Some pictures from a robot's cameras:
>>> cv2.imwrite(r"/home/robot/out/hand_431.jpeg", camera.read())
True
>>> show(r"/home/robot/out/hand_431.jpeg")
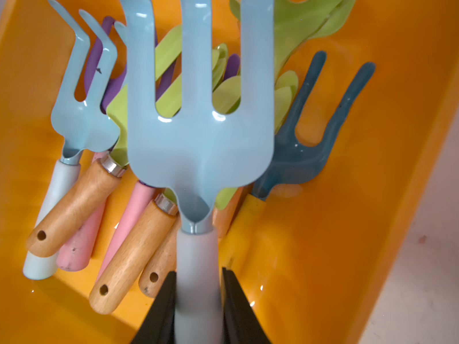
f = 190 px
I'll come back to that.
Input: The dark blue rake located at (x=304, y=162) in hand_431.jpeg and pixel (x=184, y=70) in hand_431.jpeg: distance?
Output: 11.3 cm
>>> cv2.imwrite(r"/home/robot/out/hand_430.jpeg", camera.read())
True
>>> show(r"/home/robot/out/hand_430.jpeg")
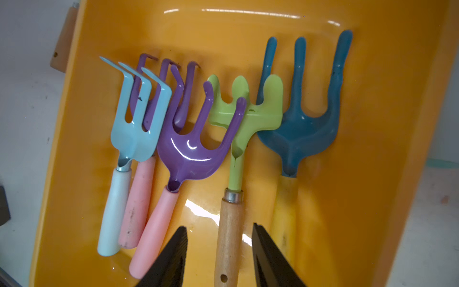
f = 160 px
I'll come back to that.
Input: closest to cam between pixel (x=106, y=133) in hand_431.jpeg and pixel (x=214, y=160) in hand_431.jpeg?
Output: Pixel (x=214, y=160) in hand_431.jpeg
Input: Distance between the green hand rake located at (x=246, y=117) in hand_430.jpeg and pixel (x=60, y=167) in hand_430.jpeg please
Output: 18.4 cm
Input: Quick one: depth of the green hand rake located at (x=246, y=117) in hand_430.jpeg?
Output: 15.2 cm
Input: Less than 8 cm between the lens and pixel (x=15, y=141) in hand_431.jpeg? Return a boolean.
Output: False
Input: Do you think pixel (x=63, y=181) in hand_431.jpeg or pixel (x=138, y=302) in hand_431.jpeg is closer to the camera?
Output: Pixel (x=63, y=181) in hand_431.jpeg
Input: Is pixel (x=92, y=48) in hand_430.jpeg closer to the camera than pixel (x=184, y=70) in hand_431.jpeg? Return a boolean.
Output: False
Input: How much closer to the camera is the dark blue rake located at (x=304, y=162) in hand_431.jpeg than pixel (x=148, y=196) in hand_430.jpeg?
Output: 2.7 cm
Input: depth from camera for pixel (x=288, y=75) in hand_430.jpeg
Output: 15.6 cm
